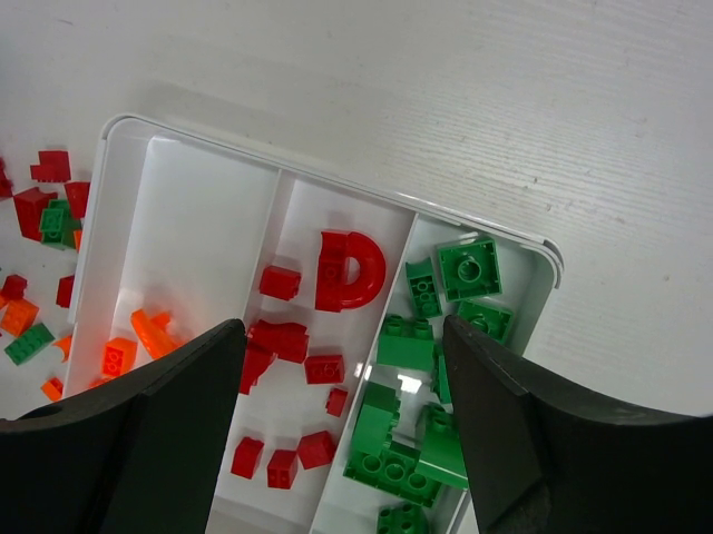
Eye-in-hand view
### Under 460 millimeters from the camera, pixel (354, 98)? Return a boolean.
True

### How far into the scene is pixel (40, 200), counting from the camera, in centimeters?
29.1 centimeters

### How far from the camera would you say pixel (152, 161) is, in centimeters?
28.6 centimeters

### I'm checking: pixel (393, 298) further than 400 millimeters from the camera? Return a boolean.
False

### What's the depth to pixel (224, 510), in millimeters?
326 millimeters

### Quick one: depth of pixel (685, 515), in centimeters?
4.4 centimeters

